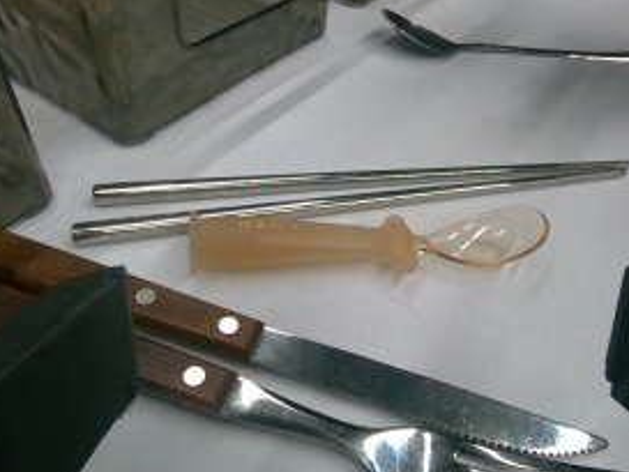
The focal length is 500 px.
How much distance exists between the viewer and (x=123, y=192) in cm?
18.9

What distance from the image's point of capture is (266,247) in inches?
6.59

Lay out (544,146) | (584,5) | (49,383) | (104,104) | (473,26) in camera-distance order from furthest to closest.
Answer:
(584,5) → (473,26) → (544,146) → (104,104) → (49,383)

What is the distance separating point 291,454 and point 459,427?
49 mm

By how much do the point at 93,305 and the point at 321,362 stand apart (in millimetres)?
87

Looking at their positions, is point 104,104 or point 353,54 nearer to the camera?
point 104,104

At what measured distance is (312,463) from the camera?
0.13 metres

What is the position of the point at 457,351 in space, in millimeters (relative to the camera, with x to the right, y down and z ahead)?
(47, 38, 161)

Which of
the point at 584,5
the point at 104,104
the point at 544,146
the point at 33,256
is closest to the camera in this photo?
the point at 33,256

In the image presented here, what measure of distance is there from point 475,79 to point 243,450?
235mm

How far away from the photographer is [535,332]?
16.9cm

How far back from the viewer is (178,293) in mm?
154

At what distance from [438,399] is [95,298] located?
0.11 meters

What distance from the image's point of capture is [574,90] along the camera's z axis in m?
0.28

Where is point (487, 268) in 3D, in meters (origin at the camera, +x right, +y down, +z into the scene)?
(0.065, 0.012, 0.186)

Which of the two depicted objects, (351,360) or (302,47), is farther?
(302,47)

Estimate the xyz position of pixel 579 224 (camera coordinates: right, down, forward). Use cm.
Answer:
(11.2, -0.5, 20.8)

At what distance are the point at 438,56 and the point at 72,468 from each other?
28.4cm

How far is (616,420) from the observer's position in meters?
0.15

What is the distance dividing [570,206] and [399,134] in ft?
0.27

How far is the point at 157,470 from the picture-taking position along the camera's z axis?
0.421 ft

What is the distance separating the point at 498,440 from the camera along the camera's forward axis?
139 mm
